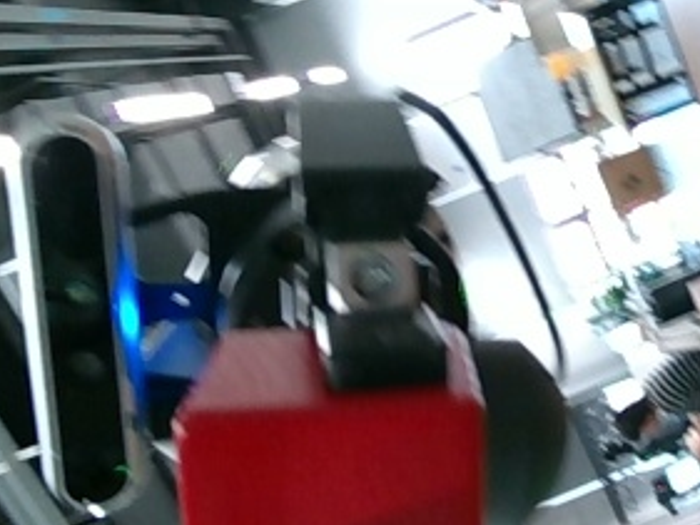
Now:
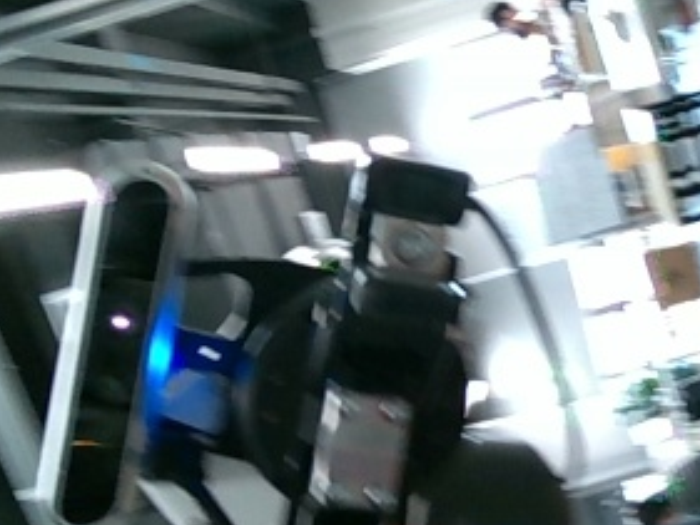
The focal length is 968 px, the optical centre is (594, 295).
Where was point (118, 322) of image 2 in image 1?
moved
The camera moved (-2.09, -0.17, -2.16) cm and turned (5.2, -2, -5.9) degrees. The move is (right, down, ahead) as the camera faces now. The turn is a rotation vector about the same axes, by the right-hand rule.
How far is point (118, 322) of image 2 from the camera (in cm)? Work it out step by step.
In image 1: it moved, so can't triangulate
Estimated depth: about 28.1 cm
